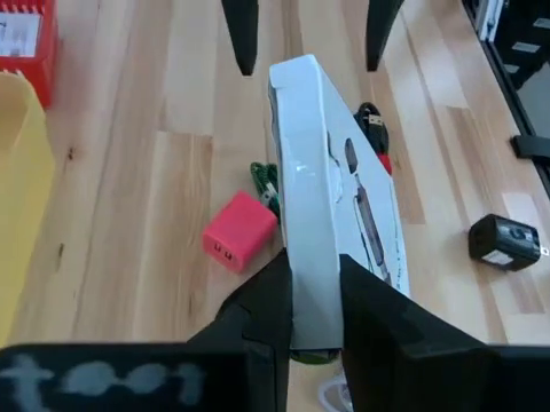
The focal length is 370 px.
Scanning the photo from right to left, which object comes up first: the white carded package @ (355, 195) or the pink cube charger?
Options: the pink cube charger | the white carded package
the white carded package

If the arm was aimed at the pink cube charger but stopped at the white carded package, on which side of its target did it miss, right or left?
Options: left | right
right

